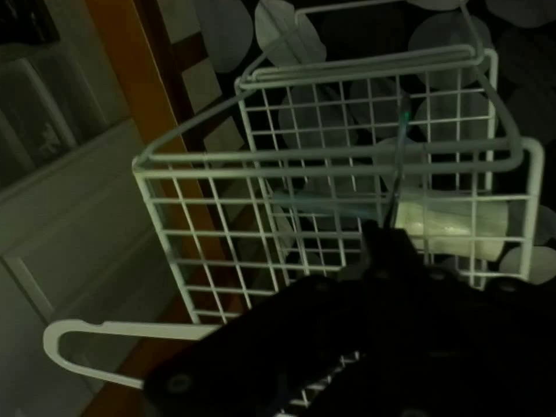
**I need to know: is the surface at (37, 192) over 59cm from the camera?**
yes

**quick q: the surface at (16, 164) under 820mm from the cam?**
no

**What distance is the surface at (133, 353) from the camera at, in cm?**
Around 55.1cm.

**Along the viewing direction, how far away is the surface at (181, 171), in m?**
Looks like 0.258m.

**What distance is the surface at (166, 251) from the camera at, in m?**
Estimated at 0.325m.

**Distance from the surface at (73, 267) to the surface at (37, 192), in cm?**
Just about 24.7cm.

